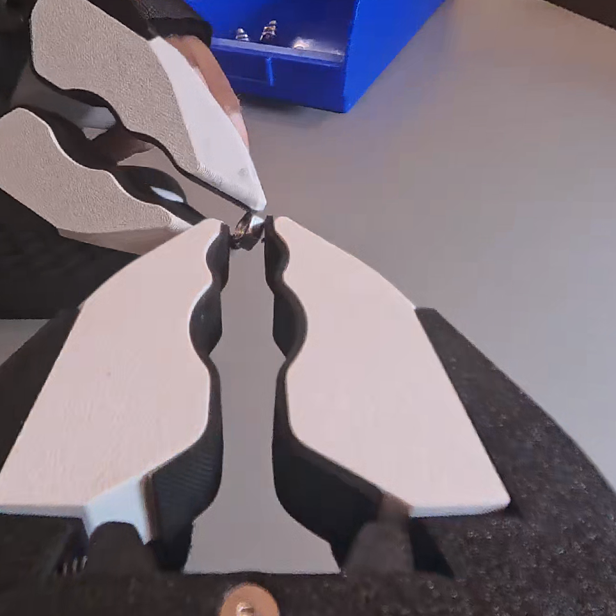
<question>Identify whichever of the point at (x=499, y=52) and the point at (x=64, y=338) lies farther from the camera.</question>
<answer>The point at (x=499, y=52).</answer>
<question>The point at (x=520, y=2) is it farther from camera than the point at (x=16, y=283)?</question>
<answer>Yep.</answer>
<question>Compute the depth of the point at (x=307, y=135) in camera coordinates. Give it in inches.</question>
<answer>Roughly 15 inches.</answer>
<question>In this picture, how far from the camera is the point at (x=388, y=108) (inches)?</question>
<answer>Roughly 16 inches.</answer>
